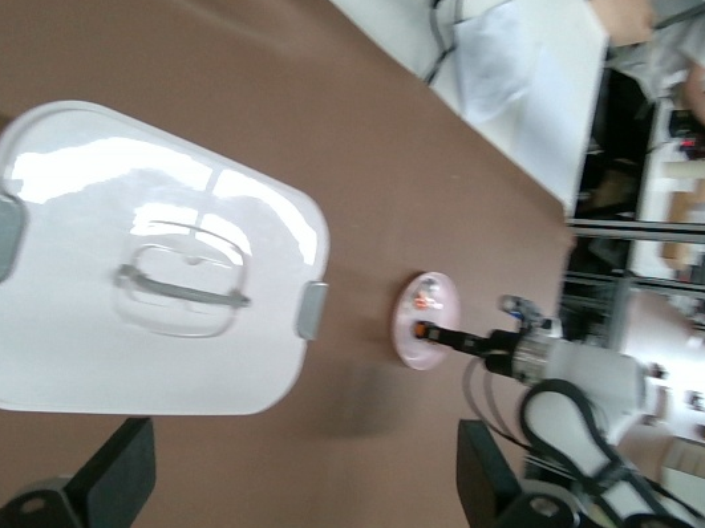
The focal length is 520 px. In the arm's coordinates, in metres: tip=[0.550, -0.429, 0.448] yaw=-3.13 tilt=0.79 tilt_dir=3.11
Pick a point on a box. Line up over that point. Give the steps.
Box: at (133, 263)
Going straight down, the gripper lands at: (33, 311)
Gap right in the picture ≈ 0.075 m
Gap up in the picture ≈ 0.027 m
Picture right, in the arm's axes = (cos(yaw), sin(yaw)) = (cos(-3.13), sin(-3.13)) = (-1.000, -0.012)
Picture up, in the arm's axes = (-sin(yaw), cos(yaw)) = (0.012, -1.000)
Move = gap right · picture right + gap up · picture up = 0.075 · (-1.000, -0.012) + 0.027 · (0.012, -1.000) = (-0.075, -0.028) m
Goal = tip + move = (0.550, -0.429) + (-0.075, -0.028) = (0.475, -0.457) m
Distance to move = √((-0.075)² + (-0.028)²) = 0.080 m
Lined up before the move (within 0.02 m)? 0.080 ≥ 0.02, so no
